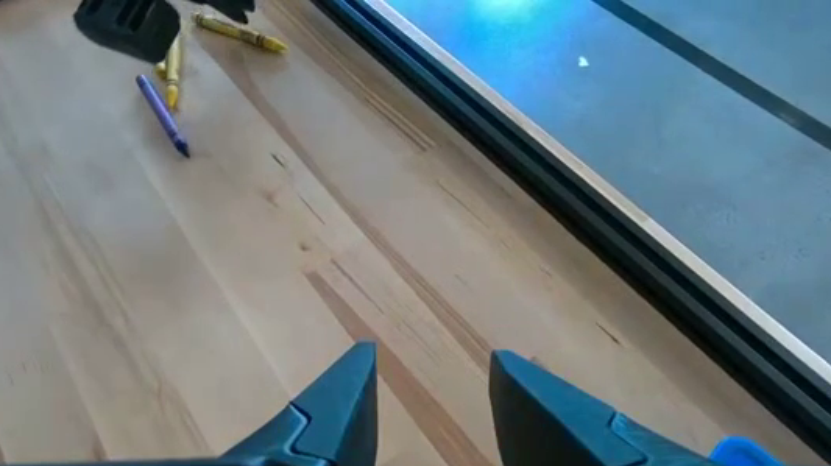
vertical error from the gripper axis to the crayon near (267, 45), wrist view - 8.8 cm up
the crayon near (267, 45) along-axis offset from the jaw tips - 32.9 cm
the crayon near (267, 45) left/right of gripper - Left
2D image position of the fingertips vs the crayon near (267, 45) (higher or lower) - Lower
